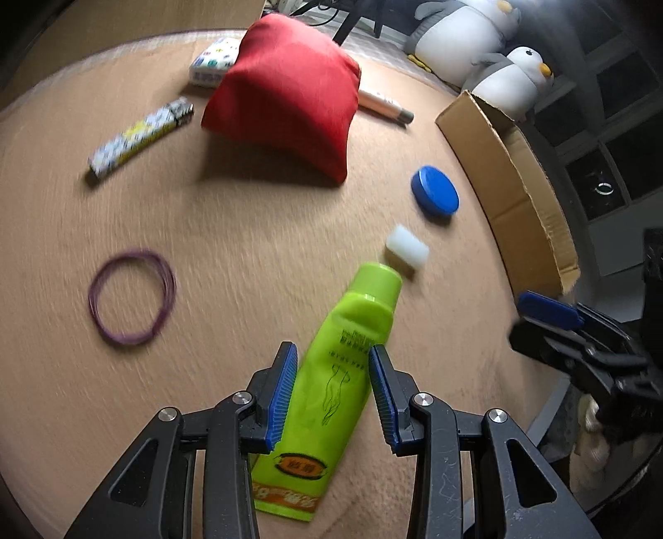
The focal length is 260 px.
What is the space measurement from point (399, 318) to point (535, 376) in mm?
259

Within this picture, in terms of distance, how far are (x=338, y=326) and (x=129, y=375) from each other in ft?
0.425

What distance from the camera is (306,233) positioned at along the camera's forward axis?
7.03 inches

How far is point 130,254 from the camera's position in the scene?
4.94 inches

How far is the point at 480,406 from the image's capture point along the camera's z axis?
0.196m

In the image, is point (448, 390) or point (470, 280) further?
point (470, 280)

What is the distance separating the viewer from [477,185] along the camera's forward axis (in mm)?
277

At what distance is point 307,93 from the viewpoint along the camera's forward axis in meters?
0.149

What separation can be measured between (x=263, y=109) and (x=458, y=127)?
276mm

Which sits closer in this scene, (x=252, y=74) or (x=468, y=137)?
(x=252, y=74)

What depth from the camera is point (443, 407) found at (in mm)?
73

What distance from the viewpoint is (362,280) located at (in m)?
0.150

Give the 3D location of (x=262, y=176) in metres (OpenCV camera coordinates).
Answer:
(-0.053, -0.074, 0.178)

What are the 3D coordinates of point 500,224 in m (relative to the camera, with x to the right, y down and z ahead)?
(0.203, -0.059, 0.258)

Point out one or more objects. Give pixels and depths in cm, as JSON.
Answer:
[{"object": "carpeted table", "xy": [232, 232], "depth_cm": 15.8}, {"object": "green tube", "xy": [332, 373], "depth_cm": 11.8}]

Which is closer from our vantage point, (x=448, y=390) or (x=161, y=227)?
(x=161, y=227)

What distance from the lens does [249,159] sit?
0.178 metres
